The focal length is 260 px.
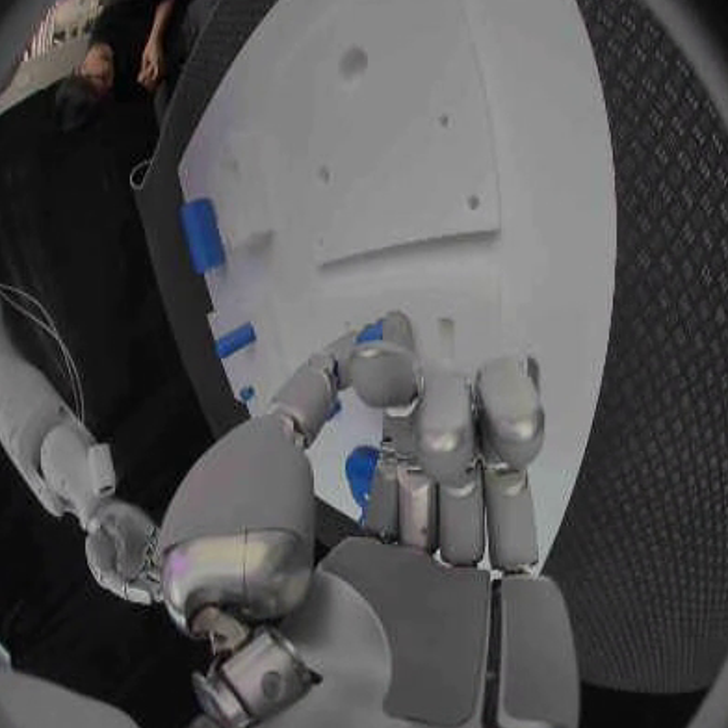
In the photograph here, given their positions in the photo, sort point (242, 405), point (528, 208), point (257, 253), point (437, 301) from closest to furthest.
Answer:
1. point (528, 208)
2. point (437, 301)
3. point (257, 253)
4. point (242, 405)

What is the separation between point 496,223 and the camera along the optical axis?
0.088m

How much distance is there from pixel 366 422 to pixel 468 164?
0.148m

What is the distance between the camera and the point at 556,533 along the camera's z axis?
12.0 cm

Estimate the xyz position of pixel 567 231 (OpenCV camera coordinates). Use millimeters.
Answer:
(82, -45, 78)

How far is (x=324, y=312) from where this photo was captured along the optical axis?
165mm

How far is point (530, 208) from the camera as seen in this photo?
8.4 centimetres

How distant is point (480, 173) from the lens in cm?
8.5

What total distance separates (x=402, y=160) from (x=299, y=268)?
96 mm

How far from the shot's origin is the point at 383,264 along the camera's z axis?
0.436 feet

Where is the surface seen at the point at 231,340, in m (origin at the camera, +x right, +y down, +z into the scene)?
(-0.115, -0.018, 0.200)

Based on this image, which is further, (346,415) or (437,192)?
(346,415)

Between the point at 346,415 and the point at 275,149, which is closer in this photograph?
the point at 275,149

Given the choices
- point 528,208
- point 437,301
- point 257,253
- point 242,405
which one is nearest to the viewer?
point 528,208

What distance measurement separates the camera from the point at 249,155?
0.480ft

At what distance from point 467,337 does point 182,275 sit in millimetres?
433

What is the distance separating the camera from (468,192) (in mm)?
90

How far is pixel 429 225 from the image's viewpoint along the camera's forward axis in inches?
4.08

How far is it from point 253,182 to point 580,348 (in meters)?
0.210

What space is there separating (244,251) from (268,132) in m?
0.090

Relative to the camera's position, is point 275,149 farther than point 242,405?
No

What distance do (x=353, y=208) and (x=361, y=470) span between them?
148 millimetres

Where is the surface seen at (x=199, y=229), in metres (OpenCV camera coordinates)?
(-0.154, -0.106, 0.197)
